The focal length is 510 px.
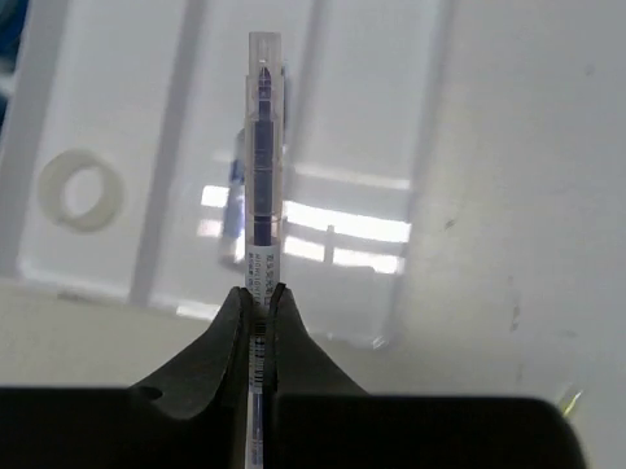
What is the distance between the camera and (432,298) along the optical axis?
1.055 ft

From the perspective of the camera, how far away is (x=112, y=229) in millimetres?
337

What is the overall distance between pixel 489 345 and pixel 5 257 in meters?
0.32

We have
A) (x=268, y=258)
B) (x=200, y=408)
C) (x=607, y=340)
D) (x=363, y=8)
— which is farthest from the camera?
(x=363, y=8)

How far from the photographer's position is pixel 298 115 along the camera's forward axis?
0.34 metres

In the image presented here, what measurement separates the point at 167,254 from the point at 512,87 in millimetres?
247

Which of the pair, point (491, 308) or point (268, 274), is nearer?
point (268, 274)

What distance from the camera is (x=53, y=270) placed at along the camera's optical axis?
0.34 metres

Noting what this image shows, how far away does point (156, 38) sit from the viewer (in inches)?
13.74

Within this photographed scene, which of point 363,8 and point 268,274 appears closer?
point 268,274

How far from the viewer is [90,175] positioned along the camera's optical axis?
0.34m

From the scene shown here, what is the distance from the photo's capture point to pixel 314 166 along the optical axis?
0.33m

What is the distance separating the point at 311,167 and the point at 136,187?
0.392ft

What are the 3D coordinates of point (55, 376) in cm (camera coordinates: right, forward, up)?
(-17.8, 33.6, -9.8)

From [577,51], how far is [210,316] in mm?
288

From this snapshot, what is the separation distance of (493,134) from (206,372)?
11.39 inches

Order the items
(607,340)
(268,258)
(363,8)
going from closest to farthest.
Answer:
(268,258) → (607,340) → (363,8)

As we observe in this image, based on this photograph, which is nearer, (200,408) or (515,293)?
(200,408)

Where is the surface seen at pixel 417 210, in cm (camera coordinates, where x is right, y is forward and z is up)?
(6.6, 32.5, 1.5)

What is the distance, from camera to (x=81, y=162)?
326mm

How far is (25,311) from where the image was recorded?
34.3cm

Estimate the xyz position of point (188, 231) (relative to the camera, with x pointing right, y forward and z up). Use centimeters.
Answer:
(-8.3, 33.4, 0.2)

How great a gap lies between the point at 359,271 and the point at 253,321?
21.4 cm
